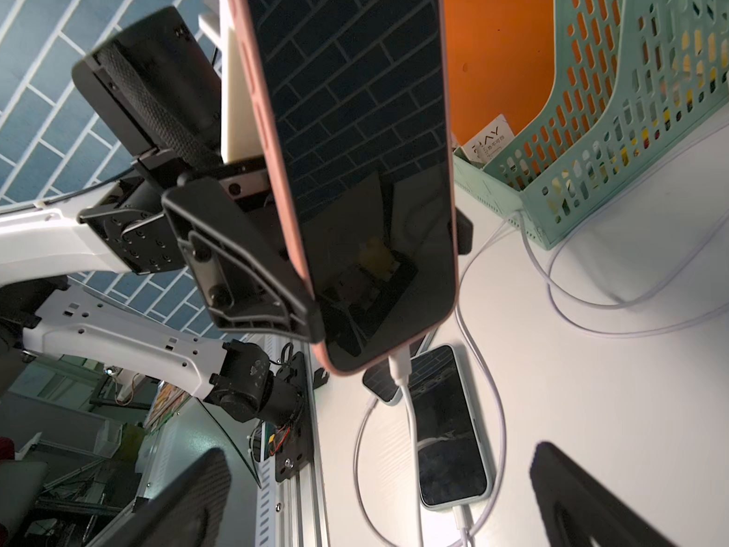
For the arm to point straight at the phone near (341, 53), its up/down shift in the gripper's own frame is 10.0 cm up.
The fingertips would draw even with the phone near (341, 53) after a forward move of 3.5 cm.
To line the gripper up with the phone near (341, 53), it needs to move 0.9 cm left.
